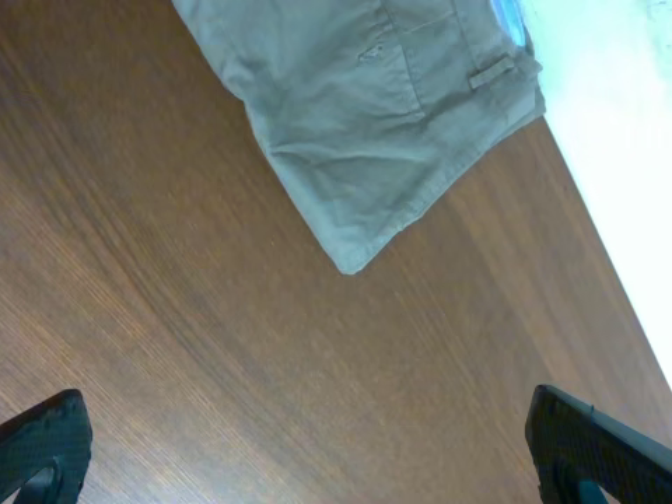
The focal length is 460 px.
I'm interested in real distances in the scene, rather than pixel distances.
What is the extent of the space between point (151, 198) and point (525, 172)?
364 millimetres

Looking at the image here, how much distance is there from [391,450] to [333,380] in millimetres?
96

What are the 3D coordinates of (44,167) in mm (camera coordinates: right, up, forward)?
(-197, 57, 295)

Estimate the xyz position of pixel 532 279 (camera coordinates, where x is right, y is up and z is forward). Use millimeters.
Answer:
(207, -29, 490)

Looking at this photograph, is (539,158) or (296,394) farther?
(539,158)

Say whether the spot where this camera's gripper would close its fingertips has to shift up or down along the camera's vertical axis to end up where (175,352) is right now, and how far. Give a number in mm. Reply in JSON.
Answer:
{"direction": "down", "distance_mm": 42}

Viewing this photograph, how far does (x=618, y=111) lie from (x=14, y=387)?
1.764 ft

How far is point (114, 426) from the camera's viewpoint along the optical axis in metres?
0.324

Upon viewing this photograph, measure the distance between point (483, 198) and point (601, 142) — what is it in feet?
0.414

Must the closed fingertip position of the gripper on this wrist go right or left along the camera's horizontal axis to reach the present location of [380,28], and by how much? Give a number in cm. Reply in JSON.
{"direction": "right", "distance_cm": 4.1}

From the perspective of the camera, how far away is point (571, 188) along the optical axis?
50.5cm

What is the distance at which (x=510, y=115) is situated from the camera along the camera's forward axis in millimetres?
419

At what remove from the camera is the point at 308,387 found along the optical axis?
38.8cm

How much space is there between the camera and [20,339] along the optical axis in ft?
0.968

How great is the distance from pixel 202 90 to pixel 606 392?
556mm

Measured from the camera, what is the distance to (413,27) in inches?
14.81

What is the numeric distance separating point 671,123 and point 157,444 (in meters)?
0.495

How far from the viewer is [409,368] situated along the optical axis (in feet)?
1.414

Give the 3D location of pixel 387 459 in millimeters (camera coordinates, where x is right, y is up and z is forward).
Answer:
(48, -195, 427)

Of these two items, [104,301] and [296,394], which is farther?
[296,394]

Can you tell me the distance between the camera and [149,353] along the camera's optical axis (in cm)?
33.1

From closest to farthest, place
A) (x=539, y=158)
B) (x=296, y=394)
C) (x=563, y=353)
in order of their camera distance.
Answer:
(x=296, y=394), (x=539, y=158), (x=563, y=353)

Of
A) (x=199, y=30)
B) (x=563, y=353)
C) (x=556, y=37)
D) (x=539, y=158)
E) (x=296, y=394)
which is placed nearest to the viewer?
(x=199, y=30)

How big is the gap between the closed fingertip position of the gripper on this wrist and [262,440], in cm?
30.9

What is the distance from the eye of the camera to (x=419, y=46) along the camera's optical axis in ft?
1.248

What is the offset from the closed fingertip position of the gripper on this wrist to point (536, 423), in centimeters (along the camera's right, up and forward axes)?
(4.7, -0.1, 0.0)

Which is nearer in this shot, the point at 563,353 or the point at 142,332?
the point at 142,332
